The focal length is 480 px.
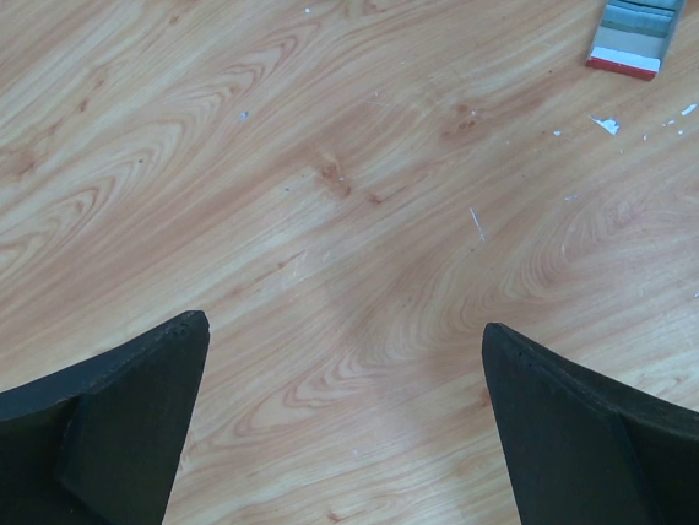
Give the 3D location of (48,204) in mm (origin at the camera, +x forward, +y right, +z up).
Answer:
(368, -235, 45)

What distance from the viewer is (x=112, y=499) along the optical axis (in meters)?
0.09

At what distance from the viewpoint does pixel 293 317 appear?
1.047ft

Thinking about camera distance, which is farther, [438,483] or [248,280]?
[248,280]

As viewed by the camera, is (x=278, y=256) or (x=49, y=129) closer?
(x=278, y=256)

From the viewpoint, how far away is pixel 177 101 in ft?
1.13

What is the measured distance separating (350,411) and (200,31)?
0.29 m

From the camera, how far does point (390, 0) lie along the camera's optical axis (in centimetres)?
31.3

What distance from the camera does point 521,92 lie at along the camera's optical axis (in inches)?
11.49

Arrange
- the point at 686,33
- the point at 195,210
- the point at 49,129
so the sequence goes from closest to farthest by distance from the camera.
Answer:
the point at 686,33, the point at 195,210, the point at 49,129

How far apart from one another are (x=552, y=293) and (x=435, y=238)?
0.08 m

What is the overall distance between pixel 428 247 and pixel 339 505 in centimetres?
17.7

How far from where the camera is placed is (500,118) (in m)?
0.29

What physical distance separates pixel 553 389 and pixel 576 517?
2.3 cm

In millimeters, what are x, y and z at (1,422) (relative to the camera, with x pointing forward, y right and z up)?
(63, -47, -21)

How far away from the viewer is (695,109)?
0.886 ft

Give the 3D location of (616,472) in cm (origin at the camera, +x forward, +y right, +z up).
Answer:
(7.4, 4.2, -3.3)

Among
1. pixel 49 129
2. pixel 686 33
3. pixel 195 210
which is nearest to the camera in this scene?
pixel 686 33

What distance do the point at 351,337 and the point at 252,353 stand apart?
0.231ft

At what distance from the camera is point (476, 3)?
0.985 feet

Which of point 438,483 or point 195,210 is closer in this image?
point 438,483

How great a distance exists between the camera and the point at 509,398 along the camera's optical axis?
12.3 centimetres

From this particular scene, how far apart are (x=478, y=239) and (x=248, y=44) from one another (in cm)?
20.8
